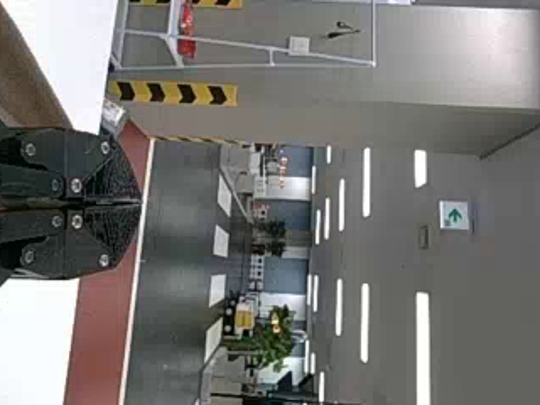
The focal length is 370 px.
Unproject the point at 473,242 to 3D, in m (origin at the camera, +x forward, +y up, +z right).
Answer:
(3.004, -0.323, 1.659)

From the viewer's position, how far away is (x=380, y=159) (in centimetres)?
591.1

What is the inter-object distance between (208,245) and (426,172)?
3578 millimetres

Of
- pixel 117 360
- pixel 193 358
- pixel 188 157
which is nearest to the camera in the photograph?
pixel 117 360

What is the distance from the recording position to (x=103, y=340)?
2.49 metres

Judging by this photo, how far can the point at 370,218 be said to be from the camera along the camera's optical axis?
6329mm

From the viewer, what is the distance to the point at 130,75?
219.5 cm

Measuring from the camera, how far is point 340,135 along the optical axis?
8.790 ft

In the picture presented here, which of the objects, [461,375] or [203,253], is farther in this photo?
[203,253]

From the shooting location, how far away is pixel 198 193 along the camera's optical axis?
5108 mm

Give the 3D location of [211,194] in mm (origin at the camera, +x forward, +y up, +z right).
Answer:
(6199, 130, -987)

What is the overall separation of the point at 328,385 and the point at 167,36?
9.28 m

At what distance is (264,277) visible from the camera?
14036mm

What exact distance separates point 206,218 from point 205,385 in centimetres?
279.4

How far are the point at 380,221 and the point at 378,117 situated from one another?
3599mm

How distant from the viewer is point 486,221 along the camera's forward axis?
2.82 metres

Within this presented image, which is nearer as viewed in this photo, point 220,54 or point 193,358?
point 220,54

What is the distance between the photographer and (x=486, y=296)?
9.083 feet

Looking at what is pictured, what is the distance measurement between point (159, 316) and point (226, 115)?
225.6cm

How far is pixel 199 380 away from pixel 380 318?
118.12 inches

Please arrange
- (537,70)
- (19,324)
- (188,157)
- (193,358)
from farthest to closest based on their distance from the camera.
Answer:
(193,358) > (188,157) > (537,70) > (19,324)

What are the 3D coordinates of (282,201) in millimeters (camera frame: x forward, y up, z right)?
(14246, 36, 484)

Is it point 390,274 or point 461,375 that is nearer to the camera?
point 461,375
